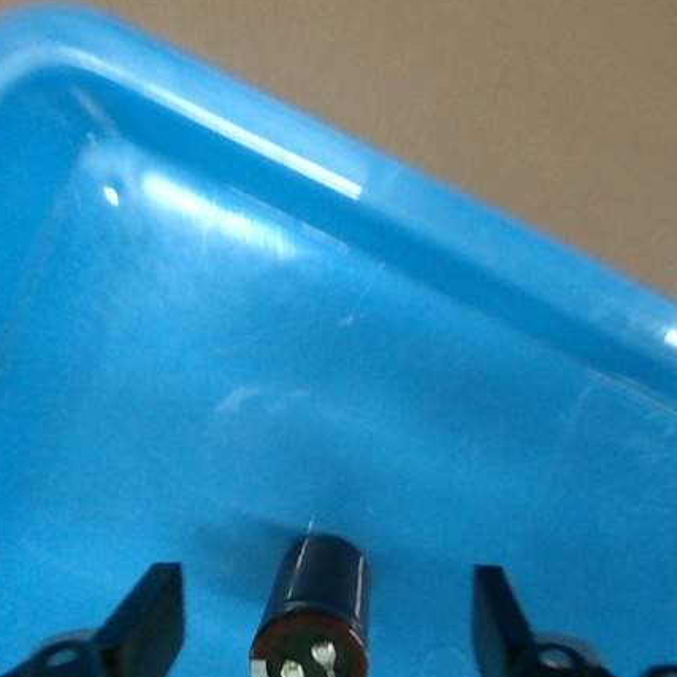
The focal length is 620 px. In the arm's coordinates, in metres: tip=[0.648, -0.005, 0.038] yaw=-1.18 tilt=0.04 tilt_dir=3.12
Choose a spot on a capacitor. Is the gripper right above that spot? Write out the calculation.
Capacitor: at (314, 627)
Going straight down, the gripper lands at: (326, 610)
Gap right in the image ≈ -0.002 m
Gap up in the image ≈ -0.001 m
Image right, in the arm's axes = (cos(yaw), sin(yaw)) = (cos(-1.18), sin(-1.18)) = (0.381, -0.925)
Image up, in the arm's axes = (-sin(yaw), cos(yaw)) = (0.925, 0.381)
Move = gap right * image right + gap up * image up = -0.002 * (0.381, -0.925) + (-0.001) * (0.925, 0.381) = (-0.002, 0.001) m
Goal = tip + move = (0.648, -0.005) + (-0.002, 0.001) = (0.646, -0.004) m
Length of the move = sqrt((-0.002)^2 + 0.001^2) = 0.002 m
Lined up (within 0.02 m)? 0.002 < 0.02, so yes
